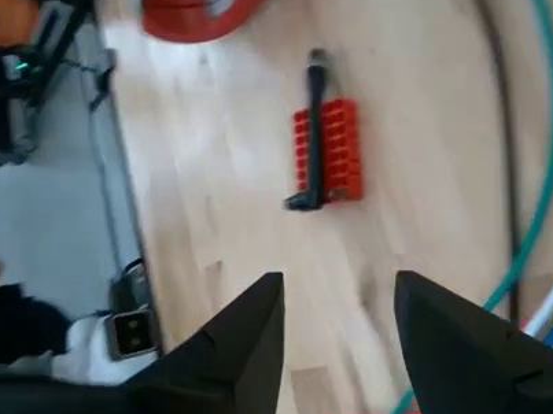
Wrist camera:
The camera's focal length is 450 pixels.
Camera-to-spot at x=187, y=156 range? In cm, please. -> The depth is 43.5 cm.
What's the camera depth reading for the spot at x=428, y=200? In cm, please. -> Depth: 24.8 cm.
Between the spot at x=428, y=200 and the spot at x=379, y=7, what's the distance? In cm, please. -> Roughly 12.2 cm.
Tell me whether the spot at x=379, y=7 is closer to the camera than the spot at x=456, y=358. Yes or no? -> No
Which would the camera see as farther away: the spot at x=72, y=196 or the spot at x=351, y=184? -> the spot at x=72, y=196
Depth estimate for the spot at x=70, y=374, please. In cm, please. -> The depth is 72.8 cm.
